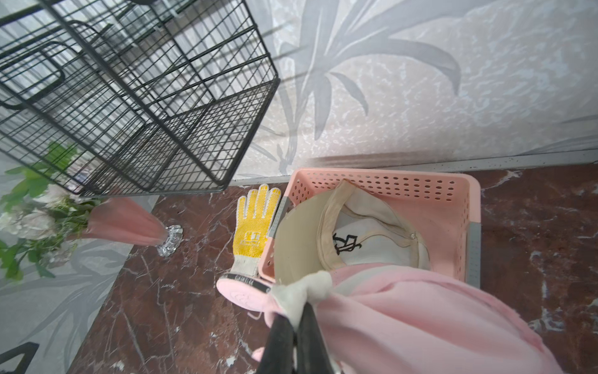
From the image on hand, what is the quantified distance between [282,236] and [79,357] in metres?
0.728

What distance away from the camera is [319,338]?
0.070 meters

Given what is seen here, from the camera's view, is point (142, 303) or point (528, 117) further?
point (142, 303)

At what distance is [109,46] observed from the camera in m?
0.320

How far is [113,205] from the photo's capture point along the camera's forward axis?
47.3 centimetres

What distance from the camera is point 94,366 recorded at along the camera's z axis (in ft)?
1.767

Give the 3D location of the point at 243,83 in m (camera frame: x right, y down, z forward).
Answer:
(-0.098, -0.169, 0.376)

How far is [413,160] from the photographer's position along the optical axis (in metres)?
0.446

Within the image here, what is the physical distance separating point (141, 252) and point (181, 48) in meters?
0.629

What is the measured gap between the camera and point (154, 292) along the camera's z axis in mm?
574

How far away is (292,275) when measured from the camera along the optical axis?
323 mm

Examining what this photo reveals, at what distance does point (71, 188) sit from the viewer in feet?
1.303

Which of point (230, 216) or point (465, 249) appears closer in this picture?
point (465, 249)

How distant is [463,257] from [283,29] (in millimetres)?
368

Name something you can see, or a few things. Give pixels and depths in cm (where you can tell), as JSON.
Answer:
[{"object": "pink cap", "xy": [407, 313]}, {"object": "basket", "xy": [472, 208], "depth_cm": 27.7}]

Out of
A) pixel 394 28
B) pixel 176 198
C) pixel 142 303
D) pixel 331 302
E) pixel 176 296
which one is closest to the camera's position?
pixel 331 302

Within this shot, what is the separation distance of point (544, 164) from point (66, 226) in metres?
0.819

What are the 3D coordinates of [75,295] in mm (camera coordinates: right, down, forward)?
(-698, 317, 643)
